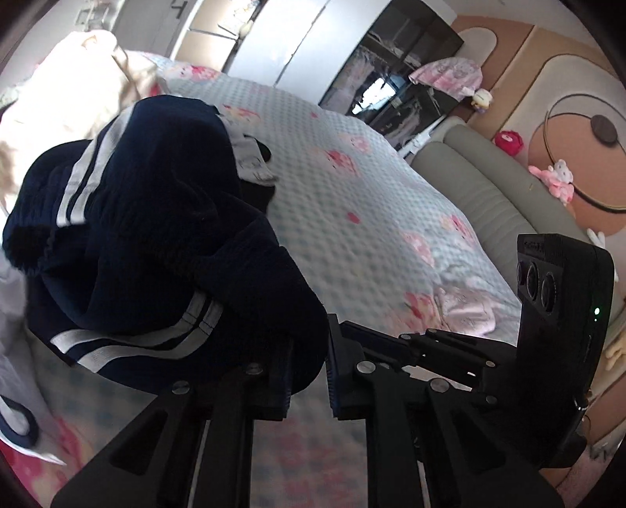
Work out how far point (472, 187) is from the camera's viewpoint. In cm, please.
100.2 cm
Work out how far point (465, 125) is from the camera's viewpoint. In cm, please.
117.1 cm
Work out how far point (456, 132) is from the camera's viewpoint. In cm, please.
116.2 cm
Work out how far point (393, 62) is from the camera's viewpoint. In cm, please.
141.9 cm
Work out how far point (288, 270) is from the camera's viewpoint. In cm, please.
10.9 cm
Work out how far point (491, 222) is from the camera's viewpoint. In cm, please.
87.2 cm
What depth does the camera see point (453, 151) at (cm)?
118.8 cm
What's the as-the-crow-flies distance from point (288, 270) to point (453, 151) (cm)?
157.5 cm
